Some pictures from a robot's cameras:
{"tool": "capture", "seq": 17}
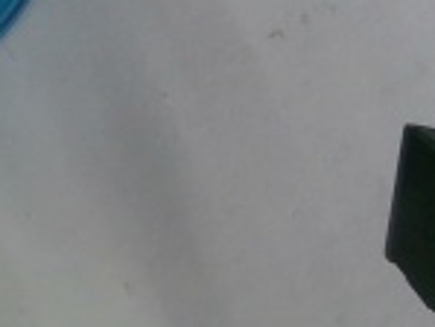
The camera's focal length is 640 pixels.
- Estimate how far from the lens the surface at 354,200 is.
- 20.8 cm
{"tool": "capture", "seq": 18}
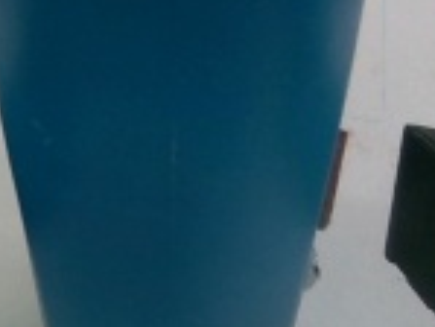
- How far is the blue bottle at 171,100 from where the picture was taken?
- 5.9 cm
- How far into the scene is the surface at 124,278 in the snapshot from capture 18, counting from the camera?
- 7.5 cm
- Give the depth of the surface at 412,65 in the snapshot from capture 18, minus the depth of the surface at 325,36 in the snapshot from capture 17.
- 8.3 cm
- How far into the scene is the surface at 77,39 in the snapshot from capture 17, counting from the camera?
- 19.4 cm
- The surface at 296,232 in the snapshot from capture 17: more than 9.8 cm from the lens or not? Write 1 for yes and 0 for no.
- 1
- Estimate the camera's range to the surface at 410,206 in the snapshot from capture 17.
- 10.5 cm
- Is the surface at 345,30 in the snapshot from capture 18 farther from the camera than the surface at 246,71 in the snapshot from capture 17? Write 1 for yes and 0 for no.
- 0
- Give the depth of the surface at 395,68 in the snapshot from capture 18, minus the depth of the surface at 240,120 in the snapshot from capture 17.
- 8.3 cm
